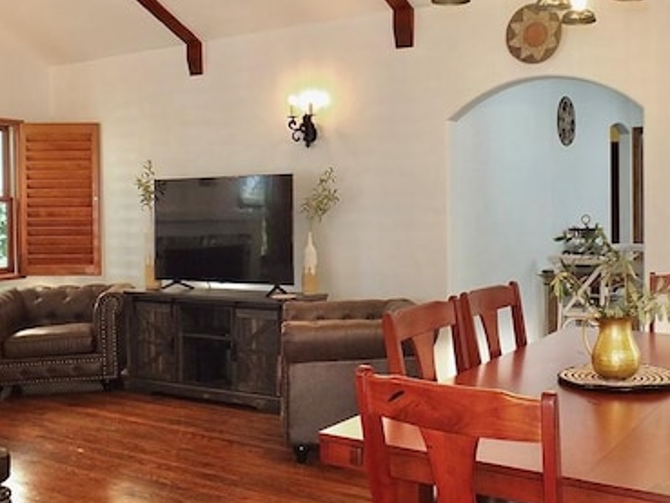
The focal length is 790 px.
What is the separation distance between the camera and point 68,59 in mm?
7341

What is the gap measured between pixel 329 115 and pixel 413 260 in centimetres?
126

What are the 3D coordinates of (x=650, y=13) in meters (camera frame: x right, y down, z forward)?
(1.83, -1.38, 4.40)

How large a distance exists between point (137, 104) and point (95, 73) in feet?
1.91

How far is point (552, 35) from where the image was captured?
4755mm

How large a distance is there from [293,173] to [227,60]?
1117mm

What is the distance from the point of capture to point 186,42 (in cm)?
654

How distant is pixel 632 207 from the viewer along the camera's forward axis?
8.45 meters

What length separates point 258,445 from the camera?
190 inches

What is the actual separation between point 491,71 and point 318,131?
145 cm

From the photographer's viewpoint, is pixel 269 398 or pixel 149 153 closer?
pixel 269 398

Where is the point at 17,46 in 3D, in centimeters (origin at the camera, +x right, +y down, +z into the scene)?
(-274, -179, 721)

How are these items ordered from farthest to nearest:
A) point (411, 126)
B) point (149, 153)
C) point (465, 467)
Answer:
1. point (149, 153)
2. point (411, 126)
3. point (465, 467)

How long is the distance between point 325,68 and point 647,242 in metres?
2.69

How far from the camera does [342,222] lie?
19.3 ft

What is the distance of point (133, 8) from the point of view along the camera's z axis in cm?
634

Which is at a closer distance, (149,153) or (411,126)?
(411,126)

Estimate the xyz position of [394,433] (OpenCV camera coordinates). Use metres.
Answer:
(0.16, 0.46, 2.05)

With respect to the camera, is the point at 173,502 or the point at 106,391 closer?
the point at 173,502

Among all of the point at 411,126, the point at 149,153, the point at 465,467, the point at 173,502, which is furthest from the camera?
the point at 149,153

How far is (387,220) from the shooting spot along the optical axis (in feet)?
18.6

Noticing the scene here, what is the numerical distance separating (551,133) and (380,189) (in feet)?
8.15

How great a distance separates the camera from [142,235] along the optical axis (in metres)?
7.03
